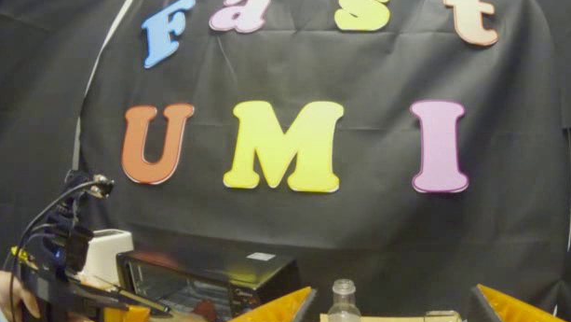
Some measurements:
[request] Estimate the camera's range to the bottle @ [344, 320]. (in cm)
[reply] The depth is 45.7 cm.
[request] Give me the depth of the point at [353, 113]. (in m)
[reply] 0.855 m from the camera.
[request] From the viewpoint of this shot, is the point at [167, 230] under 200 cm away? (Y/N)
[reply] Y
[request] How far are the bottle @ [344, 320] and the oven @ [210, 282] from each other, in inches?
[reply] It comes to 9.8 in.
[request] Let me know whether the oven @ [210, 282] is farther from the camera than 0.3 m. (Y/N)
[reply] Y
